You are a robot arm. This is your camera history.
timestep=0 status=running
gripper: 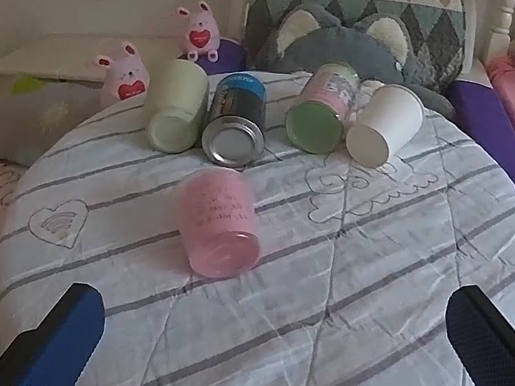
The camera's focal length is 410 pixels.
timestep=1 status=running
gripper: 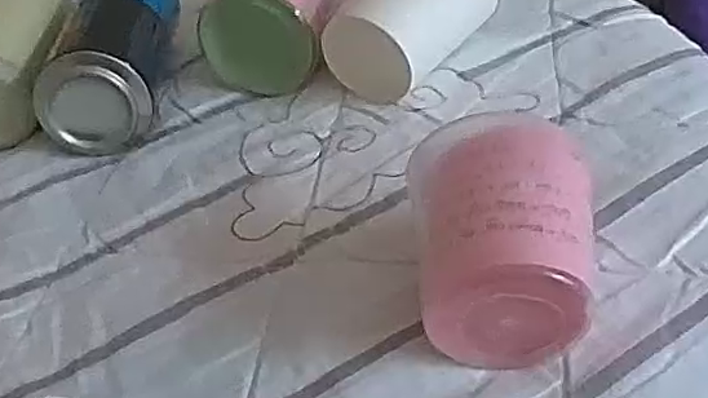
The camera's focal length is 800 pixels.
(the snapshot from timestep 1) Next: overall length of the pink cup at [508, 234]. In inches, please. 3.5 inches
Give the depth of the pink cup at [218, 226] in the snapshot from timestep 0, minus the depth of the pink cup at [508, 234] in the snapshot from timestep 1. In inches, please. 1.8 inches
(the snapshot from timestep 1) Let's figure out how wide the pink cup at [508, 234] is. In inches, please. 2.3 inches
